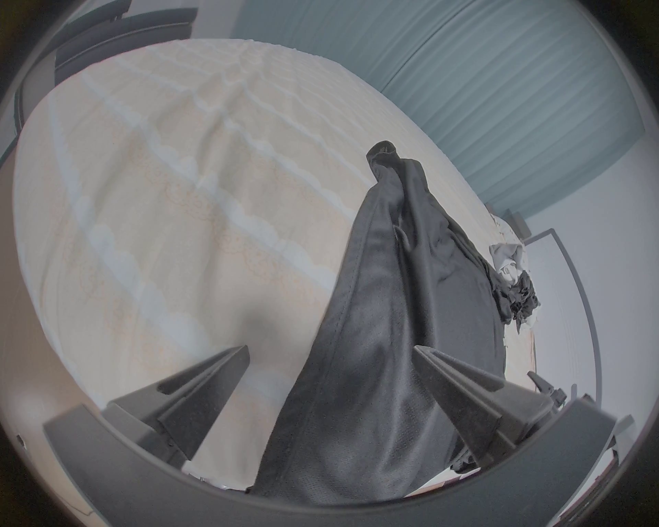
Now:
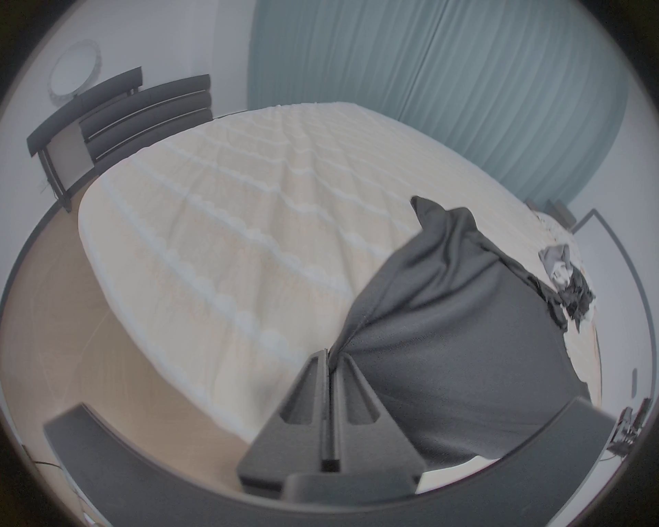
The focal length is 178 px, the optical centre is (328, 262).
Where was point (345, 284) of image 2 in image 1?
[223, 186]
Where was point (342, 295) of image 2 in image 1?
[212, 196]
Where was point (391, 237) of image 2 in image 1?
[314, 158]
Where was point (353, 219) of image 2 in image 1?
[271, 130]
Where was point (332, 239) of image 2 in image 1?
[231, 140]
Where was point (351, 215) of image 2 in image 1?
[271, 126]
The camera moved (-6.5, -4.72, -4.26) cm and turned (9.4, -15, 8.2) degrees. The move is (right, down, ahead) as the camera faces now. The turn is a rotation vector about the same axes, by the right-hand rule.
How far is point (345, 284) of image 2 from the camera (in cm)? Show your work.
Same point in image 1: (223, 186)
Lens distortion: too large to triangulate
Estimated depth: about 17.4 cm
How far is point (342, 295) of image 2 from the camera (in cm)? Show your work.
Same point in image 1: (212, 196)
Lens distortion: too large to triangulate
Estimated depth: about 16.7 cm
